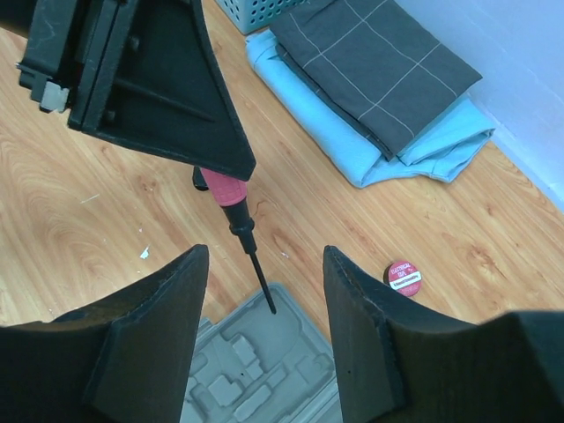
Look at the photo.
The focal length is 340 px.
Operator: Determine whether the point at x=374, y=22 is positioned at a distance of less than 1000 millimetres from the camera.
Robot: yes
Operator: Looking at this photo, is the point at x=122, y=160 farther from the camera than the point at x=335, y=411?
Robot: yes
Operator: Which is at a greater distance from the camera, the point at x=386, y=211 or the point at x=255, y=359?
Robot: the point at x=386, y=211
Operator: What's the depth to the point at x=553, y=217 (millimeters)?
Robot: 475 millimetres
